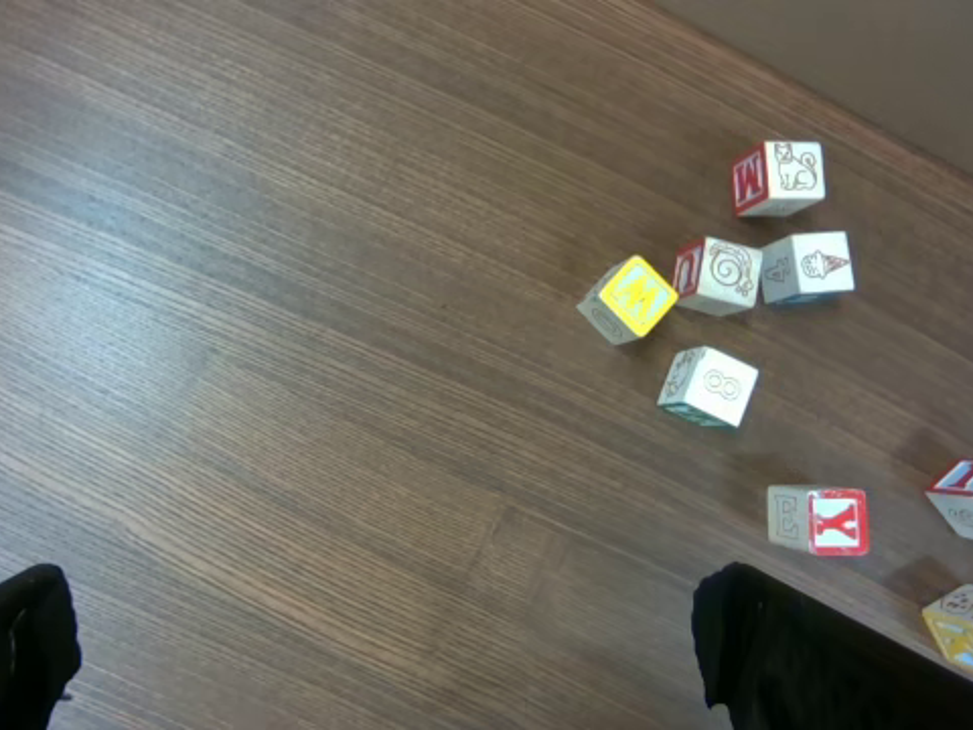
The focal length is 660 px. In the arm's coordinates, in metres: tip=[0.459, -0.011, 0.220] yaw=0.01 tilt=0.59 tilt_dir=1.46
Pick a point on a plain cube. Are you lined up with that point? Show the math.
Plain cube: pixel (781, 185)
Going straight down, the gripper lands at: (353, 495)
Error right in the picture: about 0.210 m
Error up in the picture: about 0.156 m
Picture right, in the arm's axes = (cos(yaw), sin(yaw)) = (cos(0.01), sin(0.01)) = (1.000, 0.010)
Picture up, in the arm's axes = (-sin(yaw), cos(yaw)) = (-0.010, 1.000)
Move = error right * picture right + error up * picture up = 0.210 * (1.000, 0.010) + 0.156 * (-0.010, 1.000) = (0.208, 0.158) m
Goal = tip + move = (0.459, -0.011) + (0.208, 0.158) = (0.667, 0.147) m
Length of the move = sqrt(0.208^2 + 0.158^2) = 0.261 m
Lined up (within 0.02 m)? 0.261 >= 0.02, so no
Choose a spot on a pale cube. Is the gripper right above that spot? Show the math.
Pale cube: pixel (708, 386)
Going straight down, the gripper lands at: (353, 495)
Error right in the picture: about 0.167 m
Error up in the picture: about 0.054 m
Picture right, in the arm's axes = (cos(yaw), sin(yaw)) = (cos(0.01), sin(0.01)) = (1.000, 0.010)
Picture up, in the arm's axes = (-sin(yaw), cos(yaw)) = (-0.010, 1.000)
Move = error right * picture right + error up * picture up = 0.167 * (1.000, 0.010) + 0.054 * (-0.010, 1.000) = (0.166, 0.056) m
Goal = tip + move = (0.459, -0.011) + (0.166, 0.056) = (0.625, 0.045) m
Length of the move = sqrt(0.166^2 + 0.056^2) = 0.175 m
Lined up (within 0.02 m)? 0.175 >= 0.02, so no
